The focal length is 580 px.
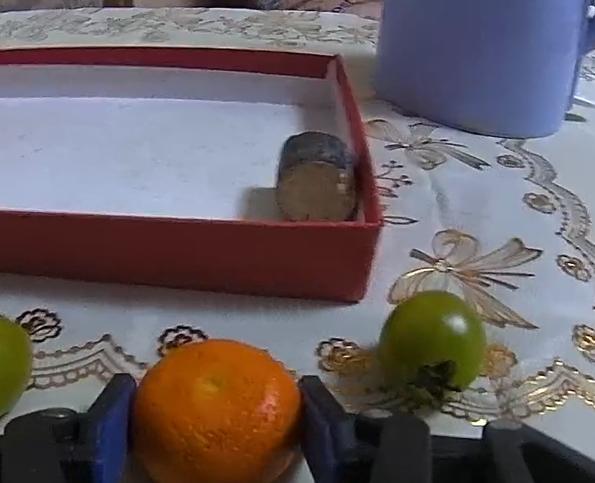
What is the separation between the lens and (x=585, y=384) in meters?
0.191

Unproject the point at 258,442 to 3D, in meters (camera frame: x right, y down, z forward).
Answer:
(-0.008, 0.042, 0.118)

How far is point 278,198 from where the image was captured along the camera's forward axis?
0.247 metres

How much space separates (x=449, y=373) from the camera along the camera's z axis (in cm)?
16.6

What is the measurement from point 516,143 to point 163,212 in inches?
9.57

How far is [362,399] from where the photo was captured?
0.183 metres

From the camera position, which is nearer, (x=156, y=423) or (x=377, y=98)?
(x=156, y=423)

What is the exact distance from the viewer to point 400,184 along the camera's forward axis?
302 mm

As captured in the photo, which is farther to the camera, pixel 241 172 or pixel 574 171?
pixel 574 171

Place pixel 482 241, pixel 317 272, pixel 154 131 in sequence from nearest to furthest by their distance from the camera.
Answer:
pixel 317 272 → pixel 482 241 → pixel 154 131

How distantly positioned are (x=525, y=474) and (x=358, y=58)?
0.456m

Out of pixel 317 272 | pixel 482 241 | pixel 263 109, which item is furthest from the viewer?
pixel 263 109

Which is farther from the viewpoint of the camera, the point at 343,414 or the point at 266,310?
the point at 266,310

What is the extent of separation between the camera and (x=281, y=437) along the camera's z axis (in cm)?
12.1

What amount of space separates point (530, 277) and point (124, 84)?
27.3cm

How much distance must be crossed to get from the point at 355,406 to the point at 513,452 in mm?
101

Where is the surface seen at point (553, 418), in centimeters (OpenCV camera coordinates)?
(8.7, 5.8, 17.8)

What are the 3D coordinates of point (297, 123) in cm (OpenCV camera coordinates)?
(0.1, -7.1, 34.8)

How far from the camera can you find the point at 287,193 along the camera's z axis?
244mm

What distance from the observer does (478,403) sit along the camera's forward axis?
0.183 m

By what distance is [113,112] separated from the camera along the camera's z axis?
0.347m

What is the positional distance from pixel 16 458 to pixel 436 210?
24.1cm

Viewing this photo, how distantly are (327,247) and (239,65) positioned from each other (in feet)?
0.651
